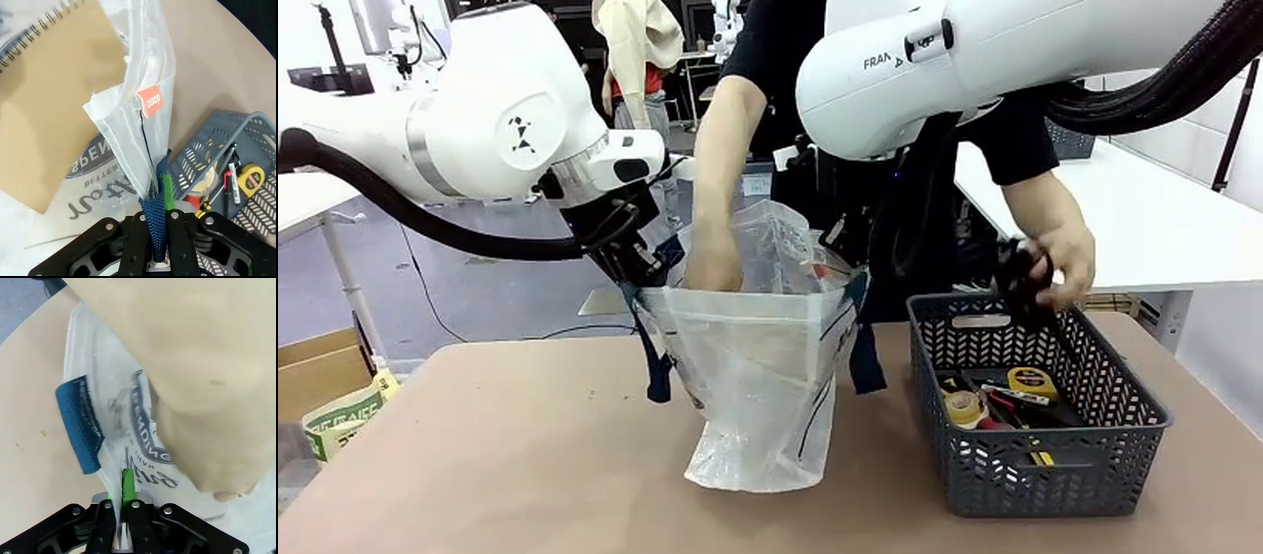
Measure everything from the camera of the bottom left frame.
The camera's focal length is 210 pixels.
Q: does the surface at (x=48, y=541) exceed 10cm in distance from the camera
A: no
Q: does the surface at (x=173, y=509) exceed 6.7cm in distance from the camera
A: yes
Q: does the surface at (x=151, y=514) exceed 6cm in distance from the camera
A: yes
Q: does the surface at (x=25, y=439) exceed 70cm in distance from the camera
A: no
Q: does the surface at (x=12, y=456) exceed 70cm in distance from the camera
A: no
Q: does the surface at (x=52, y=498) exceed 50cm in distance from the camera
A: no
